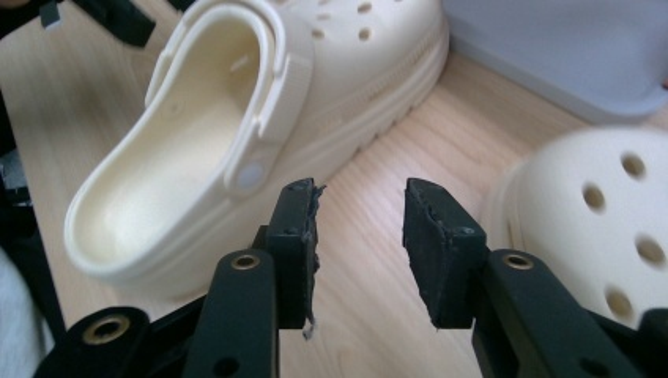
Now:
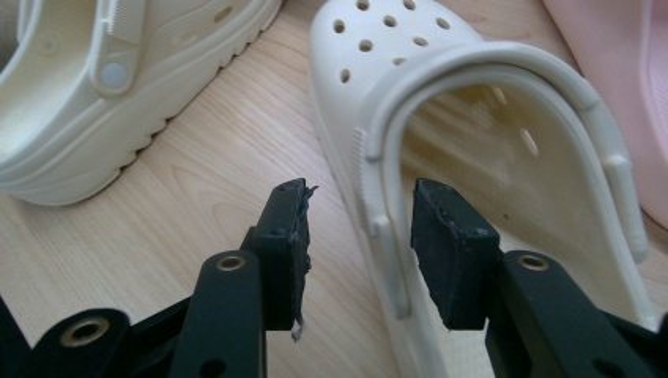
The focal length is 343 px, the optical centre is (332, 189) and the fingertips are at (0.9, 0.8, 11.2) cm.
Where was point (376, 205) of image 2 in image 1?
out of view
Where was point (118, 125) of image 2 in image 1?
[239, 225]
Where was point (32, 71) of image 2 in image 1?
[153, 132]
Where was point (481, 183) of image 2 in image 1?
out of view
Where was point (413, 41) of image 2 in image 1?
out of view
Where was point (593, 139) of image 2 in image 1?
out of view
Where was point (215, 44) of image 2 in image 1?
[361, 125]
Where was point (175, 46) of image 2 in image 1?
[318, 132]
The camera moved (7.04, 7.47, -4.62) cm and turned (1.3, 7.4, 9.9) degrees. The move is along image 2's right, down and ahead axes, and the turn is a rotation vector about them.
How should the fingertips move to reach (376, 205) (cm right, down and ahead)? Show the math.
Same point in image 1: out of view, so can't triangulate
Depth ≈ 11.2 cm
Right of the camera = (x - centre x) * depth / focal length = (376 - 332) * 11.2 / 343 = 1.4 cm
Down from the camera = (y - centre y) * depth / focal length = (205 - 189) * 11.2 / 343 = 0.5 cm
From the fingertips = (right, down, depth) - fingertips = (1.4, 0.5, 11.2) - (0.9, 0.8, 11.2) = (0.5, -0.3, 0.0) cm
Would the fingertips close on that exact spot? yes
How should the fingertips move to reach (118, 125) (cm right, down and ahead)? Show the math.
Same point in image 1: (239, 225)
Lens distortion: small
Without the rotation = (239, 225) rotated by (-1.3, -7.4, -9.9) degrees = (198, 255)
Disparity in y = 255 - 125 = 130 px
Pixels from centre = 255 - 189 = 66 px
Depth = (focal length * move down - pixels from centre * move ahead) / disparity = (343 * 7.47 - 66 * (-4.62)) / 130 = (2562.21 - (-304.92)) / 130 = 2867.13 / 130 = 22.1 cm
Right of the camera = (x - centre x) * depth / focal length = (118 - 332) * 22.1 / 343 = -13.8 cm
Down from the camera = (y - centre y) * depth / focal length = (125 - 189) * 22.1 / 343 = -4.1 cm
From the fingertips = (right, down, depth) - fingertips = (-13.8, -4.1, 22.1) - (0.9, 0.8, 11.2) = (-14.7, -4.9, 10.9) cm
Would the fingertips close on that exact spot? no
